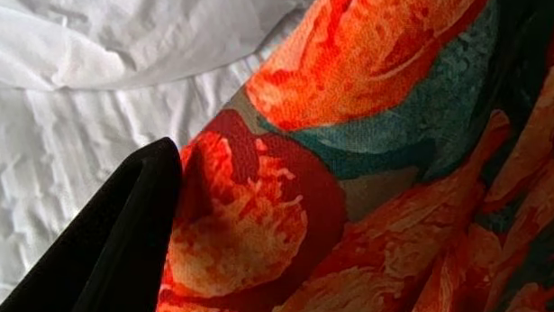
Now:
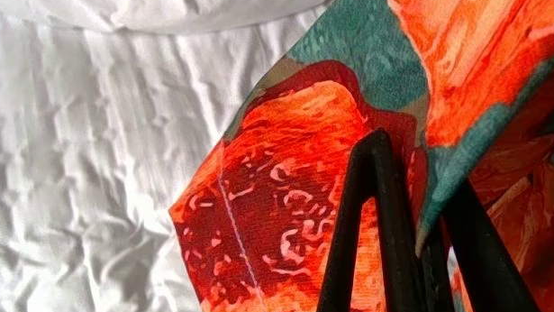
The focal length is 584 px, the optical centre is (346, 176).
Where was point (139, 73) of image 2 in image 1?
[81, 128]
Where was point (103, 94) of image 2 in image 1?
[47, 150]
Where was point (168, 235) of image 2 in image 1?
hidden
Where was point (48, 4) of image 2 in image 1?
out of view
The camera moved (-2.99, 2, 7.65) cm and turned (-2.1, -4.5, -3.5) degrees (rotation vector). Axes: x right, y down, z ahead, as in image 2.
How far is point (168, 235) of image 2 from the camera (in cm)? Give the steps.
Match in image 1: hidden, so can't triangulate
Depth ≈ 65.3 cm
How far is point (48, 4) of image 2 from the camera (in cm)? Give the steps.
Match in image 1: out of view, so can't triangulate
Depth ≈ 82.4 cm
